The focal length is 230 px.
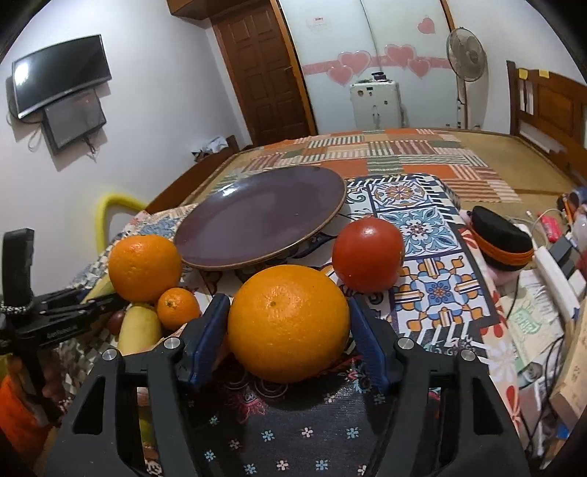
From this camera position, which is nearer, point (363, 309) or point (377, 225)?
point (363, 309)

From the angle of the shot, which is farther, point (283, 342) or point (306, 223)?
point (306, 223)

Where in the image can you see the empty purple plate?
(264,224)

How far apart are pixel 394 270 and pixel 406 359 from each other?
0.224ft

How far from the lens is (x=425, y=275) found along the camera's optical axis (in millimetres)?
139

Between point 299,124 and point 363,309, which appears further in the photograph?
point 299,124

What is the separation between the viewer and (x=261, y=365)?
0.087 m

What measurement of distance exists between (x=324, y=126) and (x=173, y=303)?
2143 mm

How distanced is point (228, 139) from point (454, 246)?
56.71 inches

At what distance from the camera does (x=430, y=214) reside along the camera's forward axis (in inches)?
7.24

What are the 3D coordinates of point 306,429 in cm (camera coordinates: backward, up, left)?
(-8.5, -9.3, -1.0)

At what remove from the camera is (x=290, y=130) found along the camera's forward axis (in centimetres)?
253.9

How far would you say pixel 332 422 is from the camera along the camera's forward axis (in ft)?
0.280

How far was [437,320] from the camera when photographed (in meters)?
0.110

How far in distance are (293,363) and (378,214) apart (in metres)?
0.169

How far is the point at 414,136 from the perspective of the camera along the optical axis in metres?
0.900

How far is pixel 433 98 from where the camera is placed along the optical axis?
1.375 metres

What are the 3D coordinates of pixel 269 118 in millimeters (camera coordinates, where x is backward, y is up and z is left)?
(-2499, 1544, 215)
